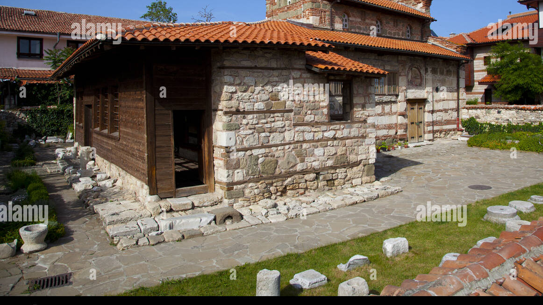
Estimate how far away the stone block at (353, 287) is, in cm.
437.5
